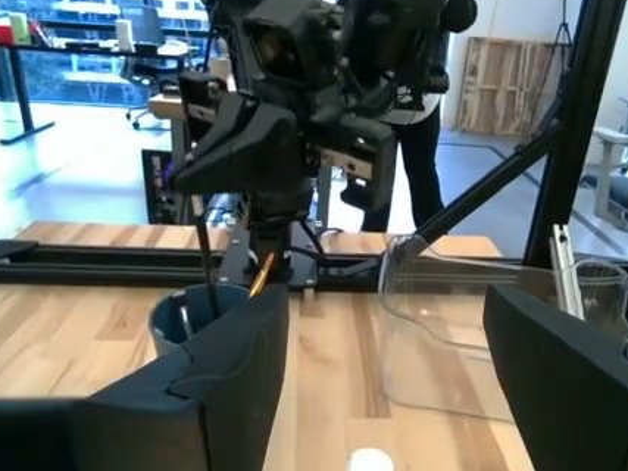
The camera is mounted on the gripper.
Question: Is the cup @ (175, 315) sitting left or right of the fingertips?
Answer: left

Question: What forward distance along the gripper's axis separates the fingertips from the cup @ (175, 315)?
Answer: 230 millimeters

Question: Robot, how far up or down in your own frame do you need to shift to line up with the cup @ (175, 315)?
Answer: down by 140 millimeters

